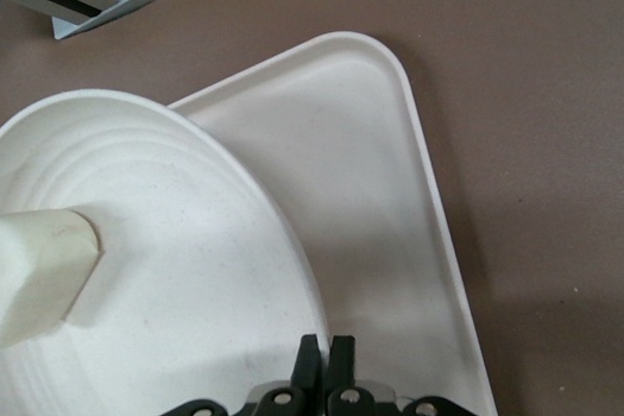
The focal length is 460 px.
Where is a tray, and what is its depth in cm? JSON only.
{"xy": [355, 180], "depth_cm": 20.3}
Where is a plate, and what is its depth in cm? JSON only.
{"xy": [153, 251], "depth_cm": 20.6}
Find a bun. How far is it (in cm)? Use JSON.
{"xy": [29, 275], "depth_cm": 19.6}
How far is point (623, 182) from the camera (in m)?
0.165
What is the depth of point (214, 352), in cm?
19.6
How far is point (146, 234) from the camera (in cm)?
20.5
